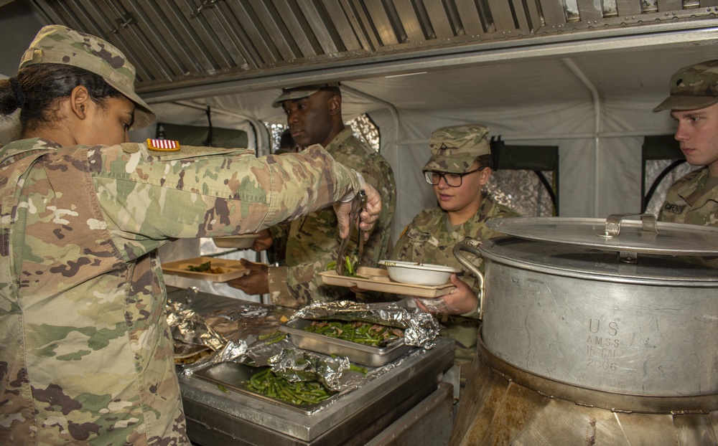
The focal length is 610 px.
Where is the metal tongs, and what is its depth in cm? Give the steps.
Pixel: (352, 222)
Endpoints: (341, 274), (362, 190)
Size in the image = √((362 − 341)² + (274 − 190)²) = 87 px
Physical size ≈ 20.7 cm
Depth = focal length × physical size / size in the image = 610 × 20.7 / 87 = 145.1 cm
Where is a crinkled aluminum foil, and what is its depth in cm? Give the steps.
Pixel: (378, 315)
Endpoints: (297, 310), (439, 328)
Size in the image = √((439 − 297)² + (328 − 310)²) = 143 px
Physical size ≈ 37.6 cm
Depth = focal length × physical size / size in the image = 610 × 37.6 / 143 = 160.4 cm
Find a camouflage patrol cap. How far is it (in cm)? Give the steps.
Pixel: (90, 61)
Endpoints: (38, 32), (154, 115)
Size in the image = √((154 − 38)² + (115 − 32)²) = 143 px
Physical size ≈ 28.2 cm
Depth = focal length × physical size / size in the image = 610 × 28.2 / 143 = 120.3 cm
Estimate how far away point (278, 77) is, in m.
1.836
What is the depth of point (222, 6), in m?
1.807
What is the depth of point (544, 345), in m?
1.102
